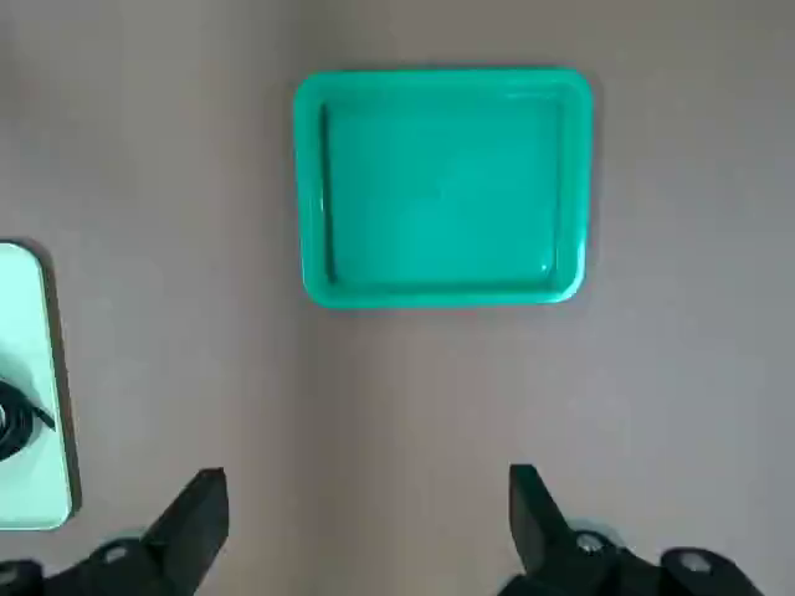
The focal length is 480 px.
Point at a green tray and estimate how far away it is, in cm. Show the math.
Location: (442, 180)
Edges: (297, 189), (589, 186)
Size in the image = sqrt((589 - 297)**2 + (189 - 186)**2) = 292 px
Physical size ~ 34.0 cm
Depth = focal length * physical size / size in the image = 480 * 34.0 / 292 = 55.9 cm
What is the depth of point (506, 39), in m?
0.55
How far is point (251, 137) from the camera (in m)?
0.56
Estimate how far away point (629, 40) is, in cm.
54.9
